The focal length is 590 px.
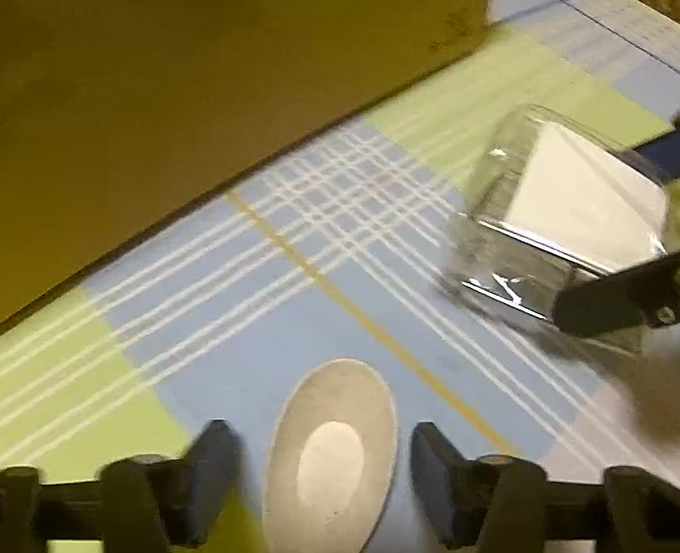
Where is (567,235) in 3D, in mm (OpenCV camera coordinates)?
(71, -13, 174)

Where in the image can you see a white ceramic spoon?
(333,472)

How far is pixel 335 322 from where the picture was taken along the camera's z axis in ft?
0.65

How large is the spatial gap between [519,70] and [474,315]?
0.565ft

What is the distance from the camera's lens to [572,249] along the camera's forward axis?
0.563ft

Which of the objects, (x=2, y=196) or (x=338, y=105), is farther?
(x=338, y=105)

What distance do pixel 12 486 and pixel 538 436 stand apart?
151 millimetres

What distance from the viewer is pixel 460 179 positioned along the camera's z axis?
0.804 ft

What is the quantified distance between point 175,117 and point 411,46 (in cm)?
12.6

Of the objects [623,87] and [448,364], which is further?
[623,87]

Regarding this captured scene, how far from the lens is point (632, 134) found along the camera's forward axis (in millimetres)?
279

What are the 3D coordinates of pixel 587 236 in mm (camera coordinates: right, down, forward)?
(78, -13, 175)

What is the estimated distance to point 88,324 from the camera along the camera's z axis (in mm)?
189

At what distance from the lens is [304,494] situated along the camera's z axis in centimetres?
14.3

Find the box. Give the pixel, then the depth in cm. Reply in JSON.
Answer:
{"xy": [558, 215], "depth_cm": 17.7}

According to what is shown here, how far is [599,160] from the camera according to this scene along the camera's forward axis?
19.0 centimetres

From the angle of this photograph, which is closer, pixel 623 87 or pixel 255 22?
pixel 255 22

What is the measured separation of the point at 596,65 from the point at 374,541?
30.1cm

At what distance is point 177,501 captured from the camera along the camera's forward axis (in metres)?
0.10
